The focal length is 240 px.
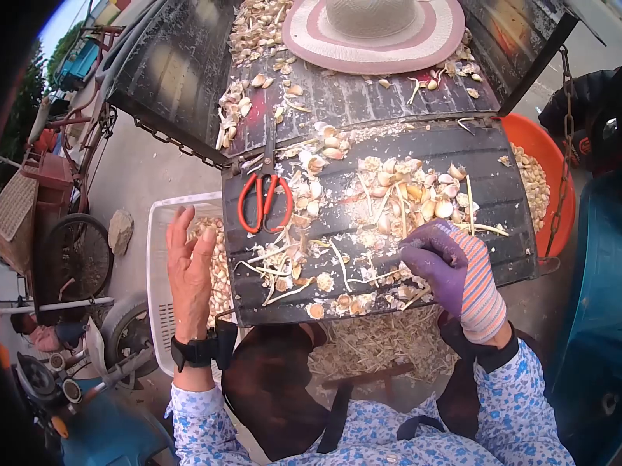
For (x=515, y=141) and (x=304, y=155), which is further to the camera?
(x=515, y=141)

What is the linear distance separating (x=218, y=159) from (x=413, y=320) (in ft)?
2.181

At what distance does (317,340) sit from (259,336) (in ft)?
1.026

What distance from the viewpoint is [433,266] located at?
19.5 cm

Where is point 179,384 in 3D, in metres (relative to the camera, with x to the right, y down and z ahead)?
(-0.180, 0.191, 0.230)

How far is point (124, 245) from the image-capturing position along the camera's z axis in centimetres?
105.5

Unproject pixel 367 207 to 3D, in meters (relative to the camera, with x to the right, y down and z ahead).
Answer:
(0.083, -0.038, 0.347)

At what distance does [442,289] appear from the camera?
0.607 ft

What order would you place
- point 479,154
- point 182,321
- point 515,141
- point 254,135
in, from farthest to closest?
point 515,141 > point 254,135 > point 479,154 > point 182,321

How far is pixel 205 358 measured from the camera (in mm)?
255

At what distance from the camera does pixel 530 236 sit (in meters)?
0.271

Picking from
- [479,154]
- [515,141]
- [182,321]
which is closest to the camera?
[182,321]

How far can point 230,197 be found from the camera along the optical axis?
0.422 metres

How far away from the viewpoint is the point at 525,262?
27.2cm

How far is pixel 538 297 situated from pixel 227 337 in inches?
39.05

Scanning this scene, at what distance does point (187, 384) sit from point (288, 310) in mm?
201

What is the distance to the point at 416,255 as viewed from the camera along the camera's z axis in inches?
8.28

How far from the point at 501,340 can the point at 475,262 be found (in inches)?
3.69

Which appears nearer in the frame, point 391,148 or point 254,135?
point 391,148

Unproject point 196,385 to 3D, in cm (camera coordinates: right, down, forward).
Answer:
(-15.2, 18.8, 23.1)

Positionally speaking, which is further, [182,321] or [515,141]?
[515,141]

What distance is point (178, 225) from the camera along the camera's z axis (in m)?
0.273

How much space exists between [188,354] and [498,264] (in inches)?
17.70
